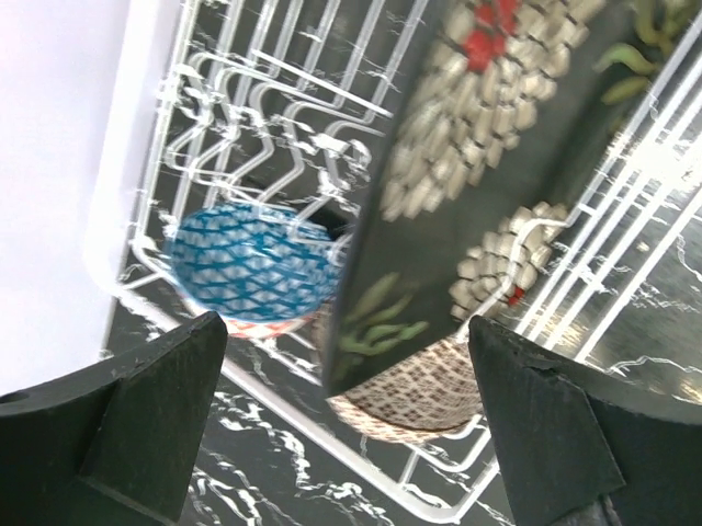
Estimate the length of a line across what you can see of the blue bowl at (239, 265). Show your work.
Physical size ≈ 11.4 cm
Edge pixels: (170, 263), (330, 263)
Apparent size = 330 - 170 = 160 px
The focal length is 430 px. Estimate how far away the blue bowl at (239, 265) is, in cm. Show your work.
Distance = focal length × physical size / apparent size = 430 × 11.4 / 160 = 30.6 cm
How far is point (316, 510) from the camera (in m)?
0.434
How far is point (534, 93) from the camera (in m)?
0.182
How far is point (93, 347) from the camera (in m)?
0.503
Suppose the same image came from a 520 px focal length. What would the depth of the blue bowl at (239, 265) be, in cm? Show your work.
Distance = focal length × physical size / apparent size = 520 × 11.4 / 160 = 37.0 cm
